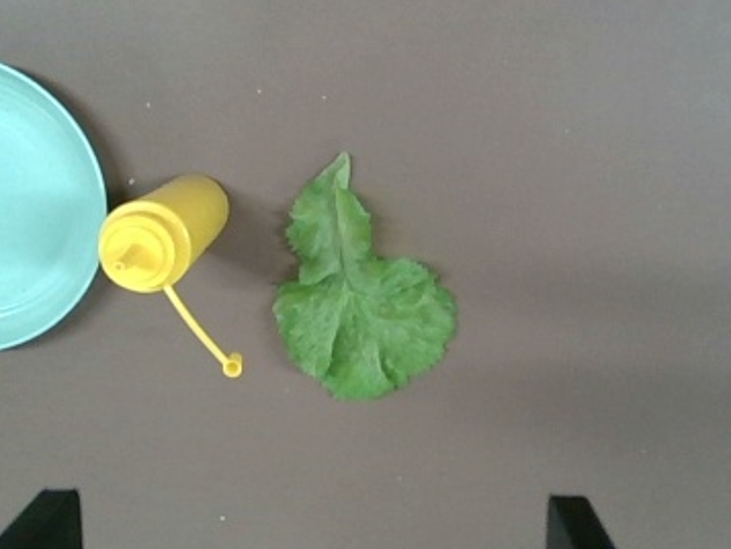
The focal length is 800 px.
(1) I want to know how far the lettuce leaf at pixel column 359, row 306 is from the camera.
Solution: 54.8 cm from the camera.
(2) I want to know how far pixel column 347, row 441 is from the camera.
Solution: 58.4 cm from the camera.
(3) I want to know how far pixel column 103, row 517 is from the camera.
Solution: 59.6 cm from the camera.
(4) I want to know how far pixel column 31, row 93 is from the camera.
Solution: 49.9 cm from the camera.
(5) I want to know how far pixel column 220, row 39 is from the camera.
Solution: 51.1 cm from the camera.
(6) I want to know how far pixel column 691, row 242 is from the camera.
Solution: 54.9 cm from the camera.
